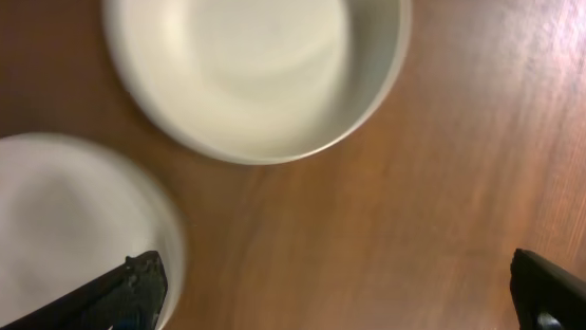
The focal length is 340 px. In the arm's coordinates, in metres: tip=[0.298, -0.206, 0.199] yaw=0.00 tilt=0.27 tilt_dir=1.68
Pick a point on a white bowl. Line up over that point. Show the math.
White bowl: at (259, 39)
Spot straight below the gripper: (338, 147)
Error right in the picture ≈ -0.066 m
Error up in the picture ≈ 0.090 m
Picture right, in the arm's axes = (cos(yaw), sin(yaw)) = (cos(0.00), sin(0.00)) = (1.000, 0.000)
Picture up, in the arm's axes = (-sin(yaw), cos(yaw)) = (0.000, 1.000)
Move = error right · picture right + error up · picture up = -0.066 · (1.000, 0.000) + 0.090 · (0.000, 1.000) = (-0.066, 0.090) m
Goal = tip + move = (0.298, -0.206) + (-0.066, 0.090) = (0.232, -0.116) m
Length of the move = √((-0.066)² + 0.090²) = 0.112 m
Lined up before the move (within 0.02 m)? 0.112 ≥ 0.02, so no
